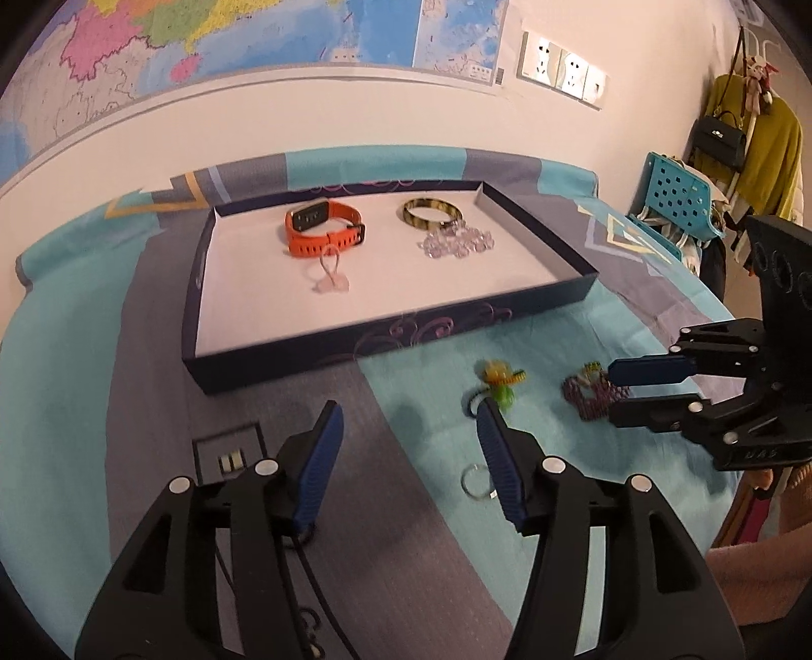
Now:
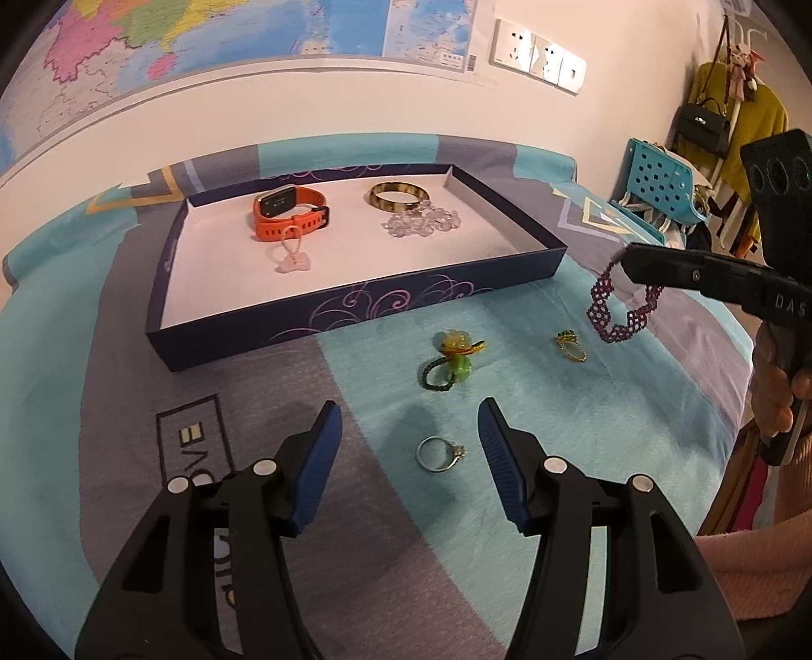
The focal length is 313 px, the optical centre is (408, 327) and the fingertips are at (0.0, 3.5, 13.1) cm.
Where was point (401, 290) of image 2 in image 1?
[445, 317]
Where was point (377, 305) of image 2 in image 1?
[421, 333]
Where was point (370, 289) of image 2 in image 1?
[417, 317]
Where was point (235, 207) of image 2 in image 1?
[264, 219]
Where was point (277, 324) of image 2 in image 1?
[320, 351]
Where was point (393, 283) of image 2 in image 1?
[438, 310]
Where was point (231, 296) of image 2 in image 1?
[268, 318]
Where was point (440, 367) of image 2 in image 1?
[484, 396]
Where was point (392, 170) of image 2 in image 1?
[424, 186]
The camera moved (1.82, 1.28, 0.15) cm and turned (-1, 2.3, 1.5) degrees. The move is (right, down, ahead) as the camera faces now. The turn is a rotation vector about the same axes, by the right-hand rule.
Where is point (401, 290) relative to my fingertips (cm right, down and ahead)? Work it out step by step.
In image 1: (445, 317)
Lens distortion: small
Corrected for the turn = (445, 317) rotated by (1, -2.3, -1.5) degrees = (432, 311)
Parallax in x = 432 - 401 = 31 px
Pixels from centre = 432 - 408 = 24 px
Depth = (focal length * move right - pixels from centre * move ahead) / parallax = (313 * 1.82 - 24 * 0.15) / 31 = (569.66 - 3.6) / 31 = 566.06 / 31 = 18.3 cm
Right of the camera = (x - centre x) * depth / focal length = (401 - 408) * 18.3 / 313 = -0.4 cm
Down from the camera = (y - centre y) * depth / focal length = (290 - 327) * 18.3 / 313 = -2.2 cm
From the fingertips = (right, down, depth) - fingertips = (-0.4, -2.2, 18.3) - (0.0, 3.5, 13.1) = (-0.4, -5.7, 5.2) cm
Between the fingers? no
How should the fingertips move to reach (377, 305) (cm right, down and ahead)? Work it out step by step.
In image 1: (421, 333)
Lens distortion: small
Corrected for the turn = (421, 333) rotated by (1, -2.3, -1.5) degrees = (409, 327)
Parallax in x = 409 - 377 = 32 px
Pixels from centre = 409 - 408 = 1 px
Depth = (focal length * move right - pixels from centre * move ahead) / parallax = (313 * 1.82 - 1 * 0.15) / 32 = (569.66 - 0.15) / 32 = 569.51 / 32 = 17.8 cm
Right of the camera = (x - centre x) * depth / focal length = (377 - 408) * 17.8 / 313 = -1.8 cm
Down from the camera = (y - centre y) * depth / focal length = (305 - 327) * 17.8 / 313 = -1.3 cm
From the fingertips = (right, down, depth) - fingertips = (-1.8, -1.3, 17.8) - (0.0, 3.5, 13.1) = (-1.8, -4.8, 4.7) cm
Between the fingers? no
